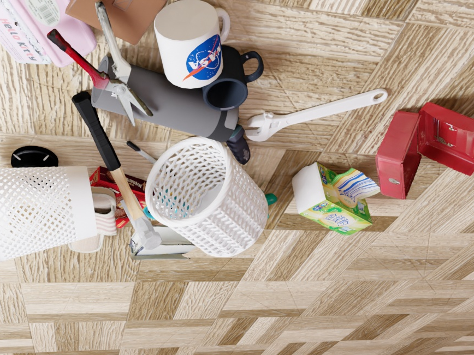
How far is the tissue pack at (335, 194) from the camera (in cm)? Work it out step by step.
Edge pixels: (293, 191), (379, 191)
Real size across the line of sight ≈ 19.4 cm
Size in the image = 379 - 293 = 86 px
Focal length ≈ 500 px
Depth = focal length × real size / size in the image = 500 × 19.4 / 86 = 112.8 cm
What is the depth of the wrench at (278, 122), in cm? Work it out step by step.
Edge pixels: (245, 134), (383, 88)
Real size across the line of sight ≈ 27.8 cm
Size in the image = √((383 - 245)² + (134 - 88)²) = 145 px
Depth = focal length × real size / size in the image = 500 × 27.8 / 145 = 95.9 cm
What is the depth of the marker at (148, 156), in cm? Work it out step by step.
Edge pixels: (126, 145), (169, 145)
Real size across the line of sight ≈ 8.8 cm
Size in the image = 169 - 126 = 43 px
Depth = focal length × real size / size in the image = 500 × 8.8 / 43 = 102.3 cm
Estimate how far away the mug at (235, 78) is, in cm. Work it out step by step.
Edge pixels: (250, 51), (221, 110)
Real size across the line of sight ≈ 10.7 cm
Size in the image = √((250 - 221)² + (110 - 51)²) = 66 px
Depth = focal length × real size / size in the image = 500 × 10.7 / 66 = 81.1 cm
